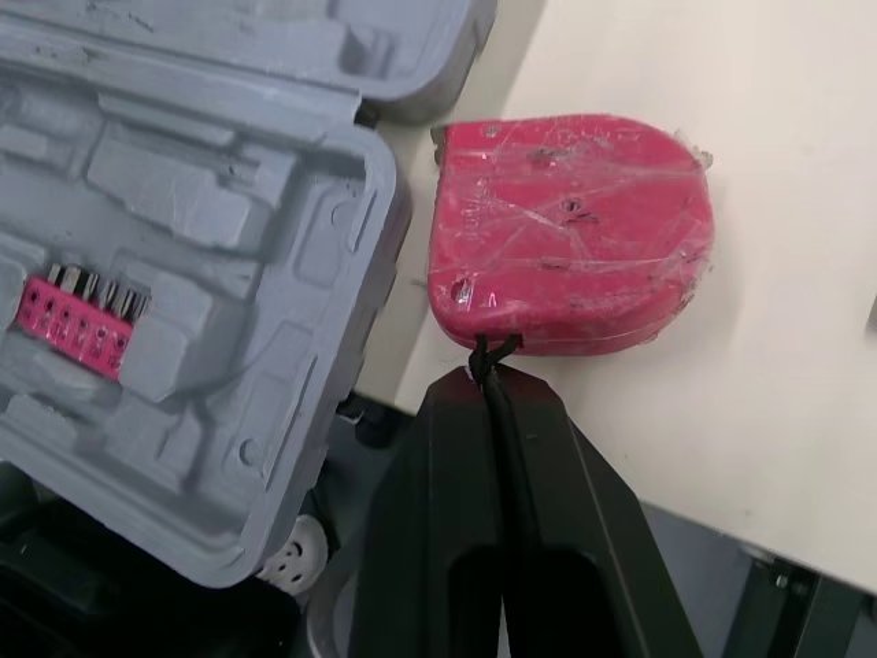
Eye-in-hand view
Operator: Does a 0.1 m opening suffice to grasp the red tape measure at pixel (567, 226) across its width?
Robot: Yep
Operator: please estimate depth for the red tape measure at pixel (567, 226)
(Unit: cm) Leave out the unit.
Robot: 10.5
